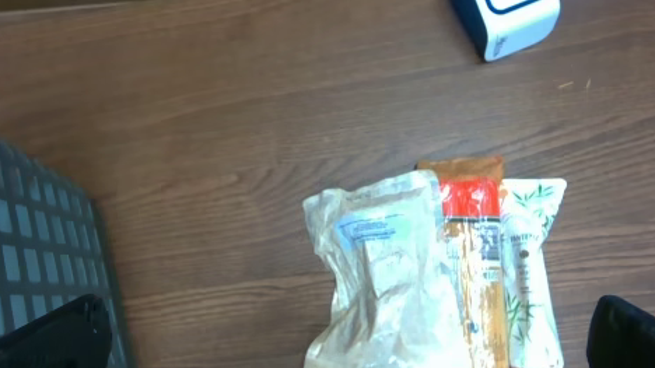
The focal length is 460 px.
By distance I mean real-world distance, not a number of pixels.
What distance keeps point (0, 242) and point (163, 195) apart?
0.669ft

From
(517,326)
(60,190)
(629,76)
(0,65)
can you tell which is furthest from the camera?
(0,65)

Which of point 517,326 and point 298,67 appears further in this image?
point 298,67

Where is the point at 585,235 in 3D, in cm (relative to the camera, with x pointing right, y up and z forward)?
(27.5, -5.5, 47.6)

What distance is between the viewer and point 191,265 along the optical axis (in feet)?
1.683

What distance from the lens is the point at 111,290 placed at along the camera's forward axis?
1.605ft

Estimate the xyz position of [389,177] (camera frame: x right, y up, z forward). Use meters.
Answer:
(0.070, 0.008, 0.512)

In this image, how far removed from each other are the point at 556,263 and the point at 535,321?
86 mm

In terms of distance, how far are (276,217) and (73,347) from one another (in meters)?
0.429

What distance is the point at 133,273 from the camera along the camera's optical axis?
51.8 cm

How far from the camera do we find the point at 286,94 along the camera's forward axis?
1.797 feet

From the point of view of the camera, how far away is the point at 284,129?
1.764 ft

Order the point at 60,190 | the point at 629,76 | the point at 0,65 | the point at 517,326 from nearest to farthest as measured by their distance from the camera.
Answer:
the point at 517,326
the point at 60,190
the point at 629,76
the point at 0,65

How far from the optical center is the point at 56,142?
564mm

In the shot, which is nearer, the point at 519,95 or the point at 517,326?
the point at 517,326

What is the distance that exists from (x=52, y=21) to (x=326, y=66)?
37.9 centimetres

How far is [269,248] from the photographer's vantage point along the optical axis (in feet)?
1.667

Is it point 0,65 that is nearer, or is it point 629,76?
point 629,76

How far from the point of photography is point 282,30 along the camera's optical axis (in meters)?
0.568

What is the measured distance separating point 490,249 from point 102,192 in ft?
1.442

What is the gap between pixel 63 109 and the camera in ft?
1.879

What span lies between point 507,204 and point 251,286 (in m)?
0.284

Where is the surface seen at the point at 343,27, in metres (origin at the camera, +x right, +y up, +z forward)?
(0.020, 0.197, 0.560)
